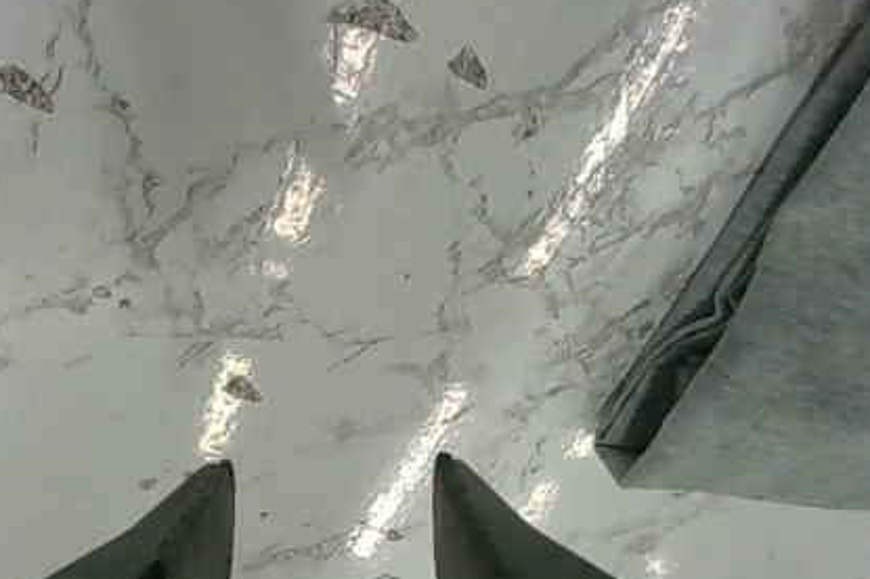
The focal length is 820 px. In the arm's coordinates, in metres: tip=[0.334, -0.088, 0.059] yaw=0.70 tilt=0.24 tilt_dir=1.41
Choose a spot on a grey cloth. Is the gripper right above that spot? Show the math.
Grey cloth: pixel (818, 370)
Going straight down, the gripper lands at: (290, 314)
Offset right in the image ≈ 0.118 m
Offset up in the image ≈ -0.010 m
Image right, in the arm's axes = (cos(yaw), sin(yaw)) = (cos(0.70), sin(0.70)) = (0.765, 0.644)
Image up, in the arm's axes = (-sin(yaw), cos(yaw)) = (-0.644, 0.765)
Move = offset right * image right + offset up * image up = 0.118 * (0.765, 0.644) + (-0.010) * (-0.644, 0.765) = (0.097, 0.068) m
Target = tip + move = (0.334, -0.088) + (0.097, 0.068) = (0.431, -0.020) m
Length of the move = sqrt(0.097^2 + 0.068^2) = 0.118 m
Lined up (within 0.02 m)? 0.118 >= 0.02, so no
